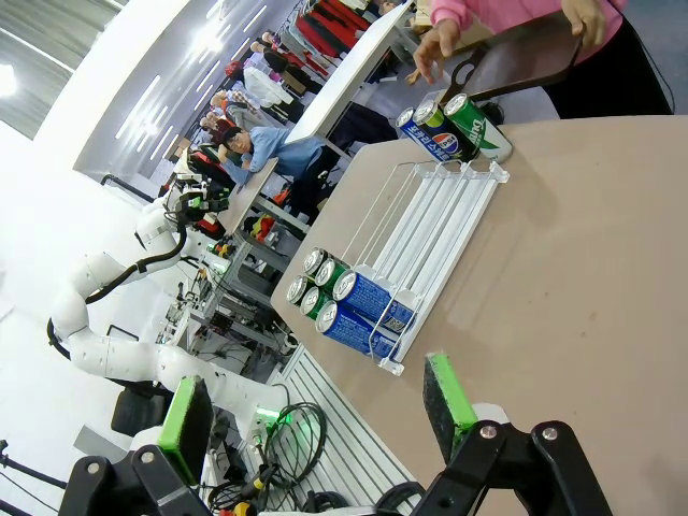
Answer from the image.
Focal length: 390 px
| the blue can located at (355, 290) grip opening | 50 millimetres |
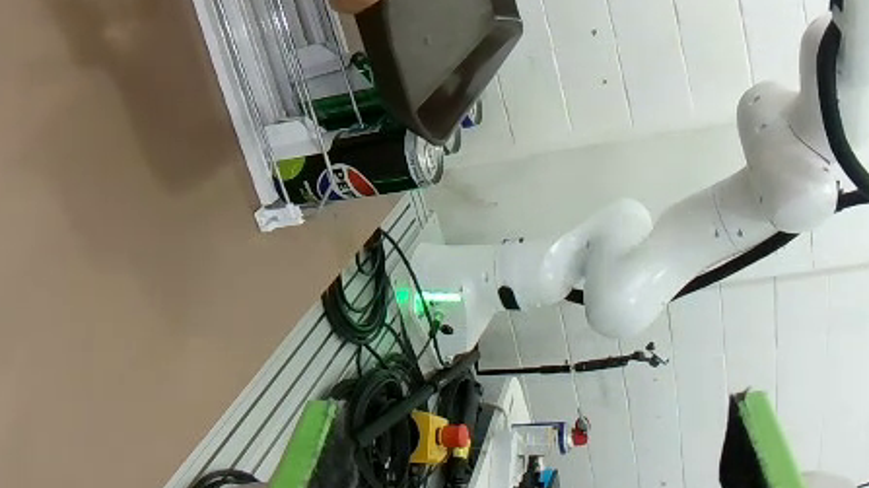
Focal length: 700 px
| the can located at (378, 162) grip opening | 50 millimetres |
